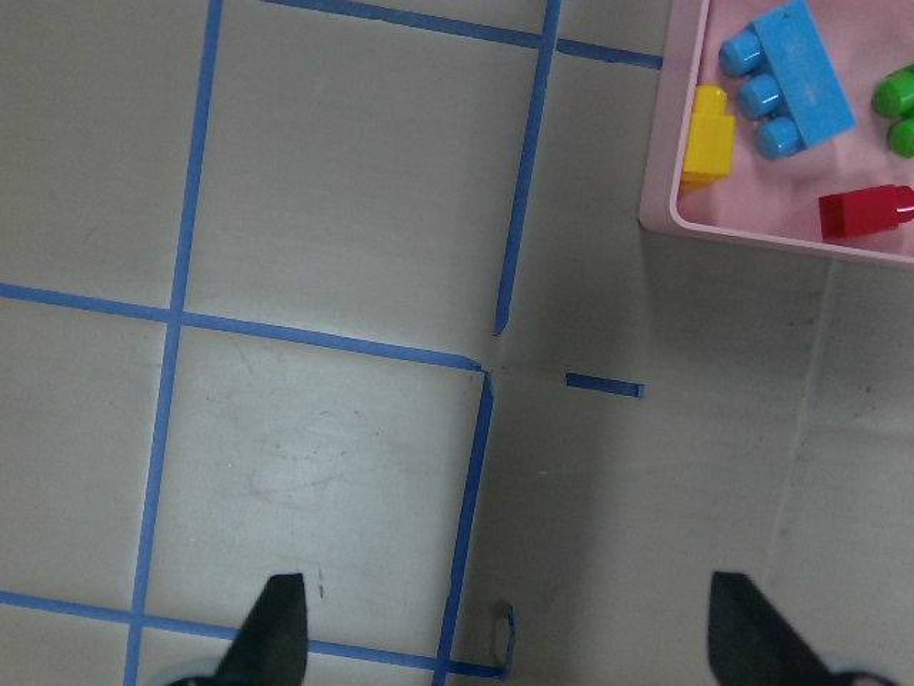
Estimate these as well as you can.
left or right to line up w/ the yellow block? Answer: right
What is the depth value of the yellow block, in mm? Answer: 421
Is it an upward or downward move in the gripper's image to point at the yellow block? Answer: up
